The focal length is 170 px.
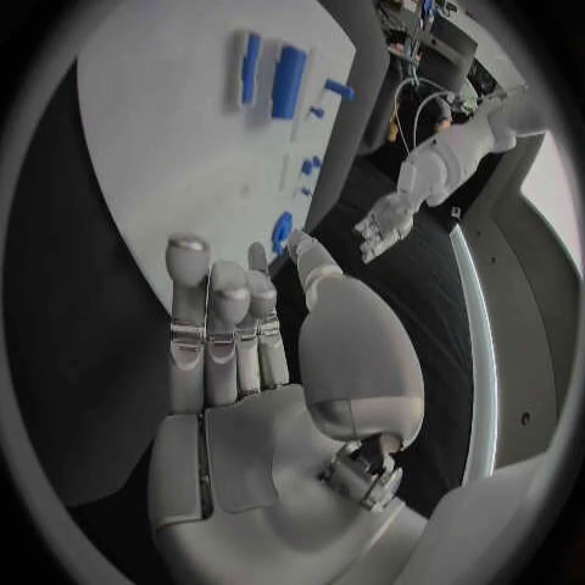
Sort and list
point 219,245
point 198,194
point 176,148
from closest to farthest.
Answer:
point 176,148 → point 198,194 → point 219,245

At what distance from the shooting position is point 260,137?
0.489 ft

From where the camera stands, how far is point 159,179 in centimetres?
8.9

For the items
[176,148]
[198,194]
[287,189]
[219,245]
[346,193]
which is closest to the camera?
[176,148]

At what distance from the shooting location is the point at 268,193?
0.226 metres

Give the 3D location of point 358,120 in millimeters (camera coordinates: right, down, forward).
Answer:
(229, -444, 384)

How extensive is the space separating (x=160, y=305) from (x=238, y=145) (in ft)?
0.521

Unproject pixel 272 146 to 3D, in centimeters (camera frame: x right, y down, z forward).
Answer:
(-1.9, -14.6, 17.3)

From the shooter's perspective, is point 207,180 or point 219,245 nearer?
point 207,180

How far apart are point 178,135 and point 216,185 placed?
0.059 meters

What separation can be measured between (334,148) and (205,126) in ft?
1.284

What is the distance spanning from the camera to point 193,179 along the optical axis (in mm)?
115

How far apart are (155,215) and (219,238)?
0.087 metres

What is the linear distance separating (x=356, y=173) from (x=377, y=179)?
0.415m

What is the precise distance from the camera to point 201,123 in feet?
0.300

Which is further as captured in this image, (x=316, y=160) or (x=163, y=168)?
(x=316, y=160)

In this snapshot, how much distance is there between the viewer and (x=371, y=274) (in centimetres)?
100.8

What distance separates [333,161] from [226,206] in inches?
15.90

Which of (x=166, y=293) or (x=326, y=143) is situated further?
(x=326, y=143)

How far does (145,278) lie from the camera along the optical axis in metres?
0.118

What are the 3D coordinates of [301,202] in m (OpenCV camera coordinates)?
(0.033, -0.166, 0.358)

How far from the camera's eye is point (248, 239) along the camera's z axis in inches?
9.66

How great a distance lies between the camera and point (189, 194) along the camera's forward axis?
12.0 centimetres
